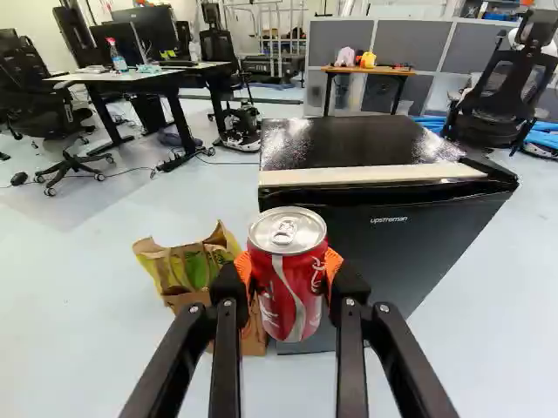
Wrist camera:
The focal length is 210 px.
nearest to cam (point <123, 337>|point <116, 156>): point <123, 337>
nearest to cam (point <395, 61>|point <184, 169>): point <184, 169>
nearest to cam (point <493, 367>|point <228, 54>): point <493, 367>
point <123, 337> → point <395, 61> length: 3.7 m
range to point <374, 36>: 2.5 m
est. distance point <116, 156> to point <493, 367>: 3.5 m
